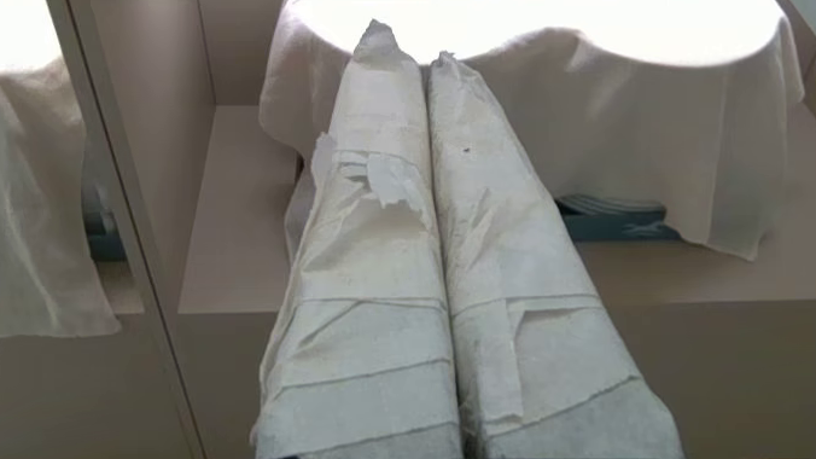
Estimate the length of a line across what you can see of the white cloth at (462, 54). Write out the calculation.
Real size ~ 53.2 cm
Edge pixels: (280, 13), (785, 128)
Size in pixels = sqrt((785 - 280)**2 + (128 - 13)**2) = 518 px
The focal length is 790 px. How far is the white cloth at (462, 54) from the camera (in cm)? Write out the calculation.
Depth = focal length * real size / size in pixels = 790 * 53.2 / 518 = 81.1 cm
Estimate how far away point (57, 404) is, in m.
0.94
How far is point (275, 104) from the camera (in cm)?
86.6
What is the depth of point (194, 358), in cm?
88.3
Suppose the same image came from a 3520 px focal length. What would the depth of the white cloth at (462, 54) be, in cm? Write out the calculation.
Depth = focal length * real size / size in pixels = 3520 * 53.2 / 518 = 361.5 cm
